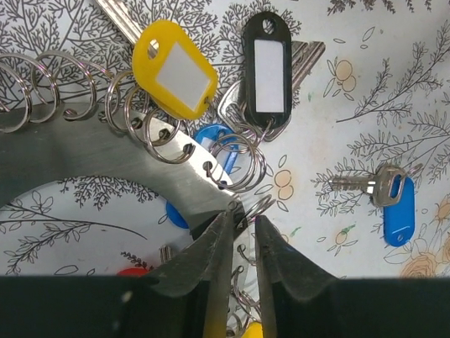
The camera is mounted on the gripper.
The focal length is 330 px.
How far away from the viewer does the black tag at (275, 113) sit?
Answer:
14.6 centimeters, roughly.
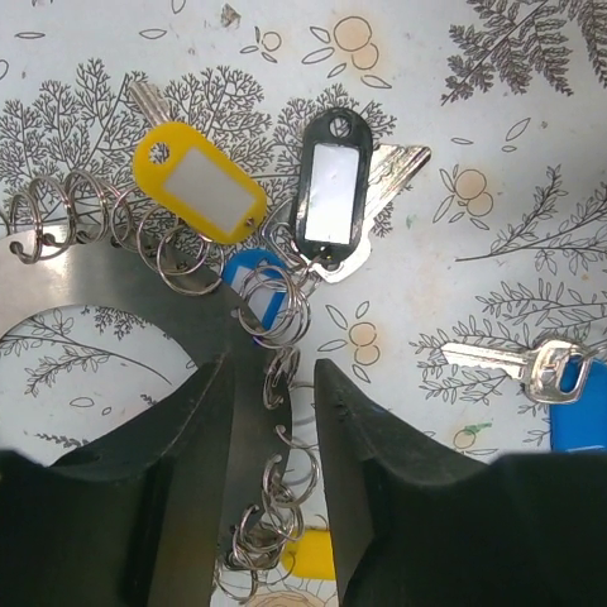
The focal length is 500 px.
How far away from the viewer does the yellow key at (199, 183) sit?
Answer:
14.0 centimeters, roughly.
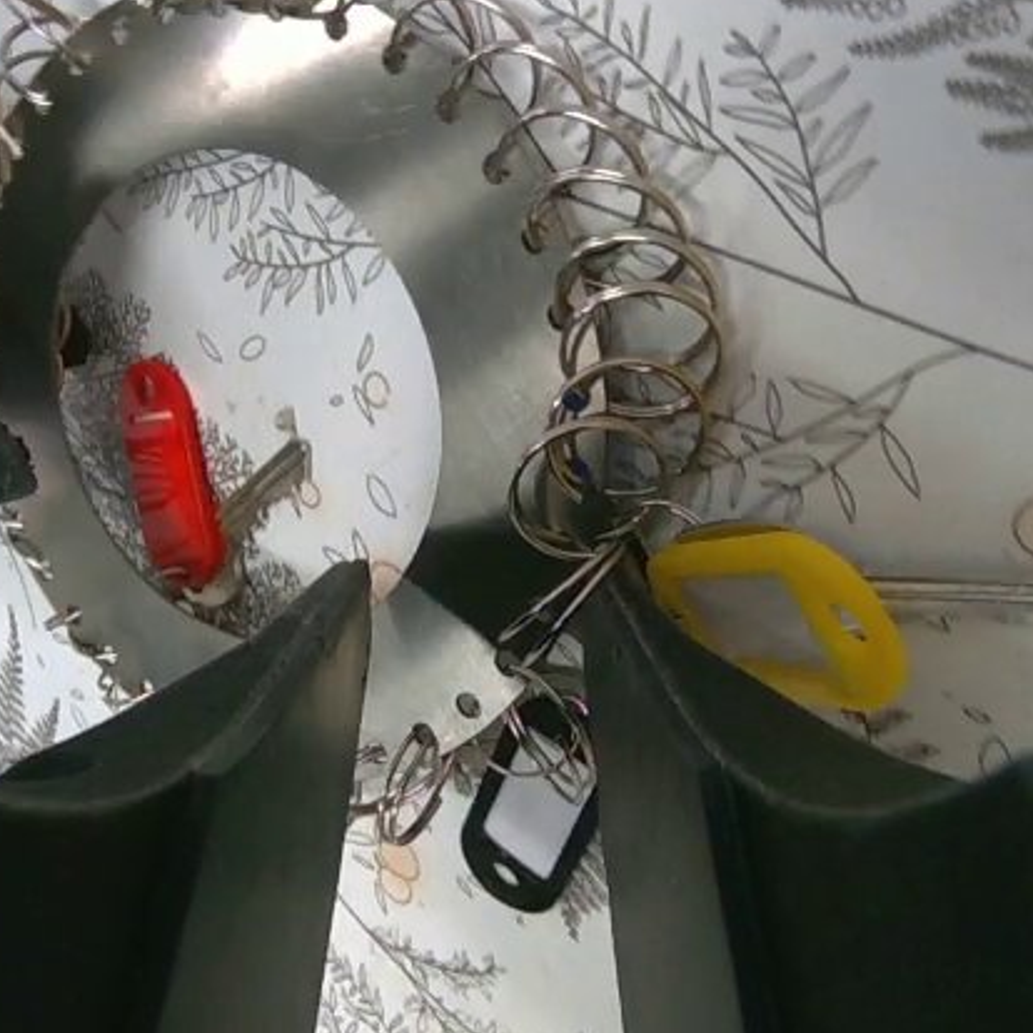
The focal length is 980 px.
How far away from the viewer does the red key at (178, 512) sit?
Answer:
20.2 centimeters, roughly.
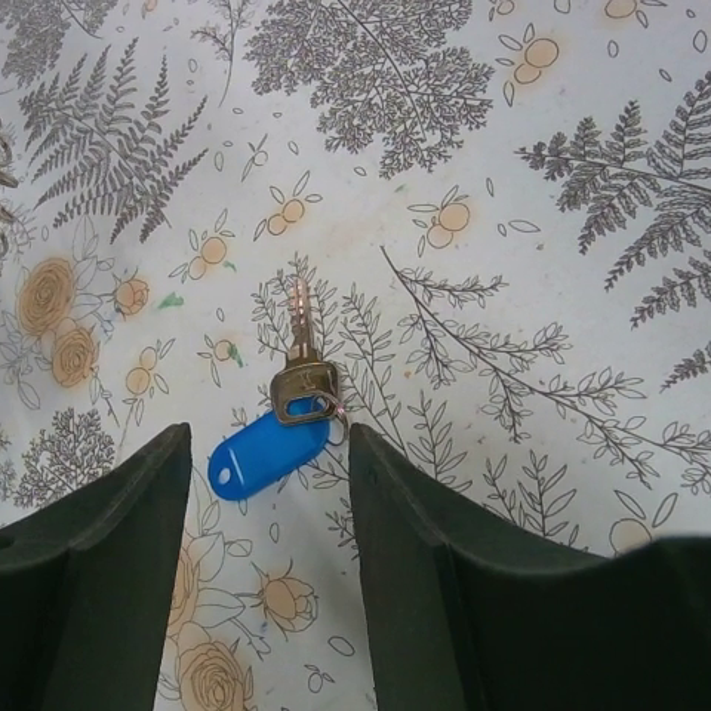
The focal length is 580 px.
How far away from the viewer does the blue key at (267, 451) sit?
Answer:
19.5 centimeters, roughly.
